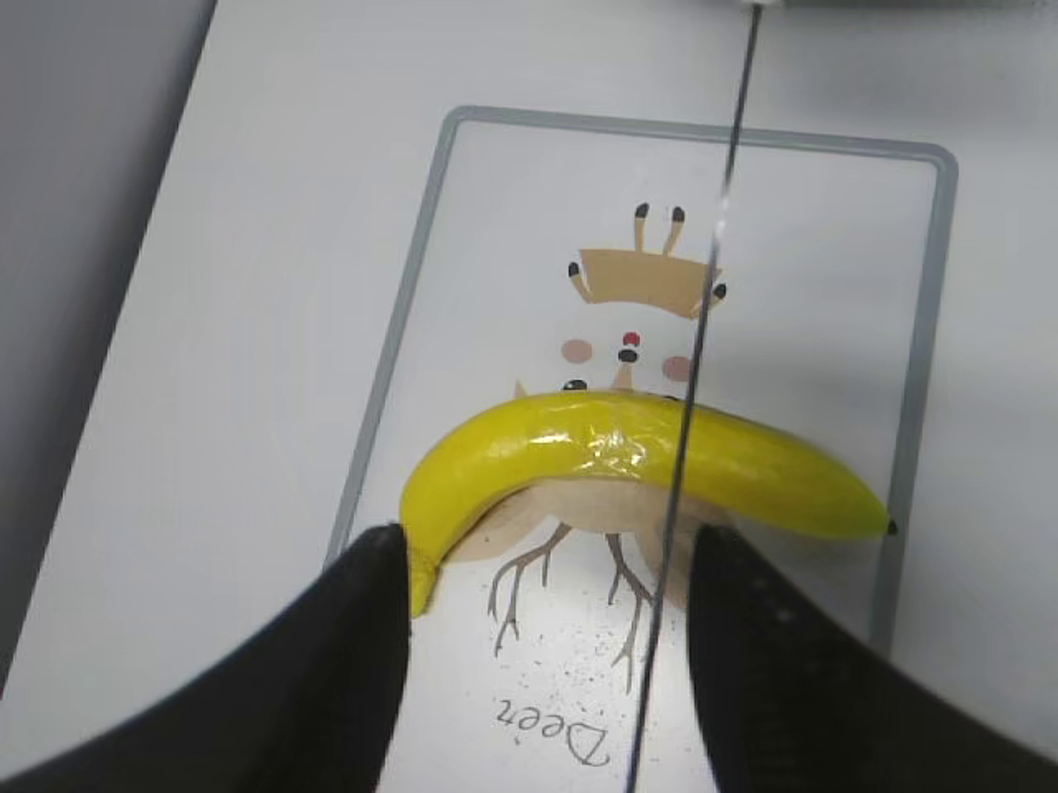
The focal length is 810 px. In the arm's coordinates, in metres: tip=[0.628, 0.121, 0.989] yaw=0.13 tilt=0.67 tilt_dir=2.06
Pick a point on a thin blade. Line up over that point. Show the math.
Thin blade: at (688, 410)
Where the gripper would land: (687, 591)
Error right in the image ≈ 0.006 m
Error up in the image ≈ 0.065 m
Image right, in the arm's axes = (cos(yaw), sin(yaw)) = (cos(0.13), sin(0.13)) = (0.992, 0.130)
Image up, in the arm's axes = (-sin(yaw), cos(yaw)) = (-0.130, 0.992)
Move = error right · image right + error up · image up = 0.006 · (0.992, 0.130) + 0.065 · (-0.130, 0.992) = (-0.002, 0.065) m
New position = tip + move = (0.628, 0.121) + (-0.002, 0.065) = (0.626, 0.186) m
Distance to move = √((-0.002)² + 0.065²) = 0.065 m
Lined up before the move (within 0.02 m)? 0.065 ≥ 0.02, so no
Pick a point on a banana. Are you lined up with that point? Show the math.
Banana: at (546, 455)
Where the gripper would land: (687, 591)
Error right in the image ≈ -0.045 m
Error up in the image ≈ 0.048 m
Image right, in the arm's axes = (cos(yaw), sin(yaw)) = (cos(0.13), sin(0.13)) = (0.992, 0.130)
Image up, in the arm's axes = (-sin(yaw), cos(yaw)) = (-0.130, 0.992)
Move = error right · image right + error up · image up = -0.045 · (0.992, 0.130) + 0.048 · (-0.130, 0.992) = (-0.051, 0.042) m
New position = tip + move = (0.628, 0.121) + (-0.051, 0.042) = (0.577, 0.163) m
Distance to move = √((-0.051)² + 0.042²) = 0.066 m
Lined up (within 0.02 m)? 0.066 ≥ 0.02, so no
